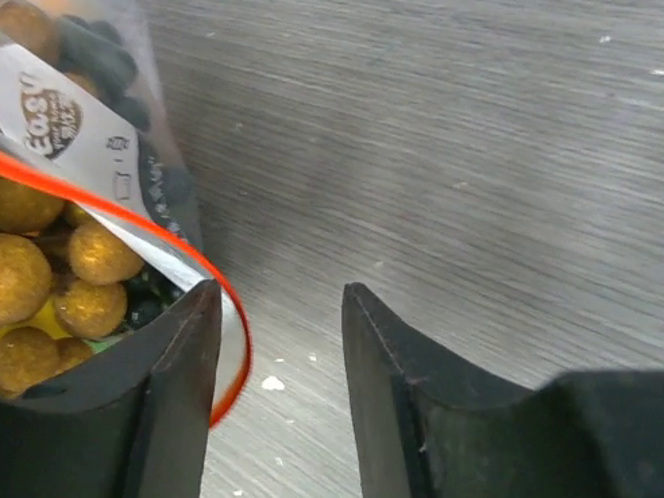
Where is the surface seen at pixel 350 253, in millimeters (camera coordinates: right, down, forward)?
(8, 2, 242)

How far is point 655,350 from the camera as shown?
192 millimetres

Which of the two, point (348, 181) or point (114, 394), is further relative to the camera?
point (348, 181)

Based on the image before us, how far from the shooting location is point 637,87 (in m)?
0.192

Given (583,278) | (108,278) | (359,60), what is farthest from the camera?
(359,60)

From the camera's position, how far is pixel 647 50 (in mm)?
190

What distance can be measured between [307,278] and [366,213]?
0.043 m

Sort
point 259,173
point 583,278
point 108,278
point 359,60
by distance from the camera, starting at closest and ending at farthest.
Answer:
1. point 108,278
2. point 583,278
3. point 359,60
4. point 259,173

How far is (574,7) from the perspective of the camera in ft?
0.655

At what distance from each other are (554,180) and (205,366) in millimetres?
152

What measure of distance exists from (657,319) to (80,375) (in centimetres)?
18.8

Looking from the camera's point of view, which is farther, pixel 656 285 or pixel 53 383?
pixel 656 285

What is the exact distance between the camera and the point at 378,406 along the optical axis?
88mm

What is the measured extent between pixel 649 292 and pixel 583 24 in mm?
99

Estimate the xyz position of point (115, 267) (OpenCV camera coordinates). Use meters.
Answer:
(-0.074, 0.006, 0.176)

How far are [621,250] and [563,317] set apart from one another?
3.1cm

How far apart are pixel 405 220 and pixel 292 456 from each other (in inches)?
4.96

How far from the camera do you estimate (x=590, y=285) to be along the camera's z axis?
0.657 ft

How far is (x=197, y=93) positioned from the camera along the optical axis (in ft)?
0.918

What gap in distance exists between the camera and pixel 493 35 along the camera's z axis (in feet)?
0.697

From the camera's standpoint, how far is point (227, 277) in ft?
0.896

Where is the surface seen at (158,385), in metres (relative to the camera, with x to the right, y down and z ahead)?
(-0.026, 0.020, 0.077)

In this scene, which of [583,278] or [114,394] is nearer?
[114,394]
